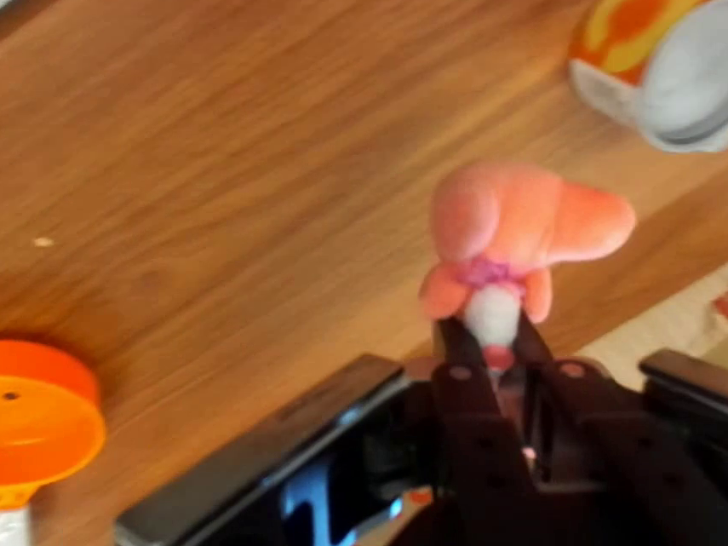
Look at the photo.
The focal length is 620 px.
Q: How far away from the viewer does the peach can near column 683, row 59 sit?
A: About 25.9 cm
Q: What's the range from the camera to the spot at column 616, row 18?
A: About 27.3 cm
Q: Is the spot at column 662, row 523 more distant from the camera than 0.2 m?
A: No
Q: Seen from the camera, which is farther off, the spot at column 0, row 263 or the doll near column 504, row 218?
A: The spot at column 0, row 263
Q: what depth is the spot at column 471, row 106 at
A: About 29.8 cm
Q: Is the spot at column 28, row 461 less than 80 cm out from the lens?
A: Yes
